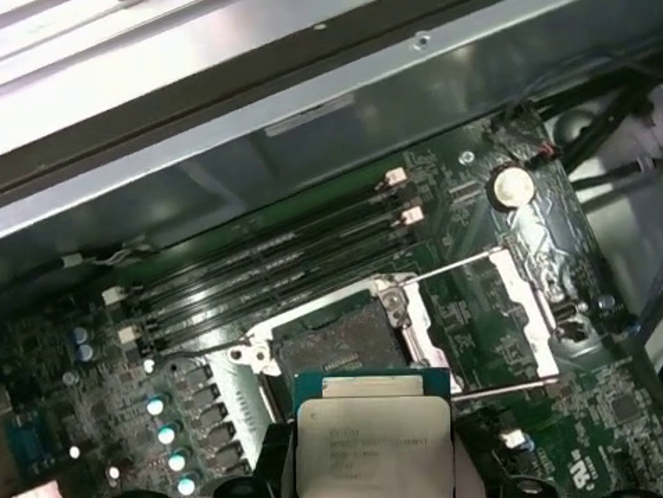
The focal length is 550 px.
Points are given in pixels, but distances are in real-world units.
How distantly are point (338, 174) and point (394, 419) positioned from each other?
0.153 m

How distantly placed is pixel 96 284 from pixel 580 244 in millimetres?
247

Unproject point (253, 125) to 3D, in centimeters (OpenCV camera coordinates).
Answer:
(-1.9, -3.0, 13.3)

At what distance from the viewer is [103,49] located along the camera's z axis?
0.315 m

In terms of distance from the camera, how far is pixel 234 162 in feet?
0.625

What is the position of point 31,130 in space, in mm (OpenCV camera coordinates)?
(-171, -68, 313)

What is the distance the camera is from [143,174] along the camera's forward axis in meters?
0.133

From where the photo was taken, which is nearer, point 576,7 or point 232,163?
point 576,7

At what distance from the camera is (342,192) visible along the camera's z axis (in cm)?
28.0

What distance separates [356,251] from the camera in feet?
0.914

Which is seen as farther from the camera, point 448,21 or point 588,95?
point 588,95

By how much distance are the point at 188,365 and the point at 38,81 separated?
0.185m

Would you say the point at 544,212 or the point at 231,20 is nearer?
the point at 544,212

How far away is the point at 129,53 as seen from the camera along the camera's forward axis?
31.4cm

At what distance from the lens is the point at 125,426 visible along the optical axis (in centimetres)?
27.8

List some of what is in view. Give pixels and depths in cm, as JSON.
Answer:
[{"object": "cpu", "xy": [373, 466], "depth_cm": 15.1}]

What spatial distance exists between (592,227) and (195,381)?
0.221 m

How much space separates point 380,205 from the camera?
0.902 ft
